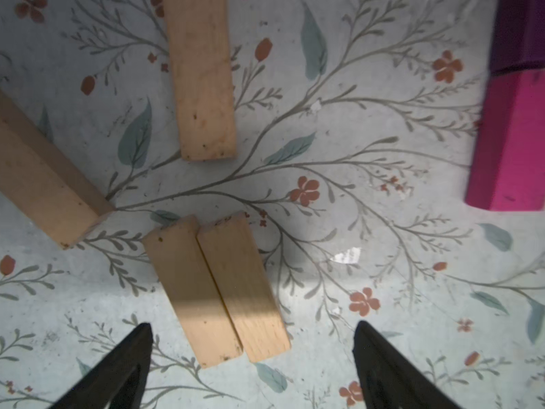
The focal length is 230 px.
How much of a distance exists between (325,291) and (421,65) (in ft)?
0.388

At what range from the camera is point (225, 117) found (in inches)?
3.79

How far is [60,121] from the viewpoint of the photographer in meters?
0.098

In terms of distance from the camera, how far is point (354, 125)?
118 millimetres

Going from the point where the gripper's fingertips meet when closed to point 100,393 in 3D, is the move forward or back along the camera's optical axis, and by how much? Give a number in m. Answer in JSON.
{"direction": "back", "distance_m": 0.036}

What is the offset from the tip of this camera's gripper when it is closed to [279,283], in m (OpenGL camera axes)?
(0.013, 0.008, -0.036)

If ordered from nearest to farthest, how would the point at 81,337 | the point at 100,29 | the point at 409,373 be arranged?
1. the point at 409,373
2. the point at 100,29
3. the point at 81,337

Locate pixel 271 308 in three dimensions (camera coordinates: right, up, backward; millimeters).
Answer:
(-1, -46, -110)

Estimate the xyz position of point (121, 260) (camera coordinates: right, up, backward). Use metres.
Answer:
(-0.082, -0.028, -0.116)

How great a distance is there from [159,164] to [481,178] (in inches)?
6.38

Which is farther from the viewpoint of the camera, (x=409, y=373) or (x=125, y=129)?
(x=125, y=129)

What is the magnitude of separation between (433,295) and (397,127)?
96mm

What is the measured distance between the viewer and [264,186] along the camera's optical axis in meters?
0.118

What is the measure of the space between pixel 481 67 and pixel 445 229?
0.077 m

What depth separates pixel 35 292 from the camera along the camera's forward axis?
0.113 meters

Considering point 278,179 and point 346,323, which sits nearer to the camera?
point 278,179

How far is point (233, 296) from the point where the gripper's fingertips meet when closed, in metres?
0.018

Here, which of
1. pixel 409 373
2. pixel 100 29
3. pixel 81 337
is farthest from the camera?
pixel 81 337

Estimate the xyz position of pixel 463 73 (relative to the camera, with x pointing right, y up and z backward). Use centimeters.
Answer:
(9.2, 6.0, -12.0)

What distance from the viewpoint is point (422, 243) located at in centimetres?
13.8

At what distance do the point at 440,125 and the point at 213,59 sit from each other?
115mm

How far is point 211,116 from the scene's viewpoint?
95 mm

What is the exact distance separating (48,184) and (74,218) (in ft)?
0.054

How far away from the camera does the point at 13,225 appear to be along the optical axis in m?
0.104

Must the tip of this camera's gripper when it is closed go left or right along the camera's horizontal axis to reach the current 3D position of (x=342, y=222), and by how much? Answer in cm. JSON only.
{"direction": "right", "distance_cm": 4.6}

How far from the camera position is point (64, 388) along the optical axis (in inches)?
5.01
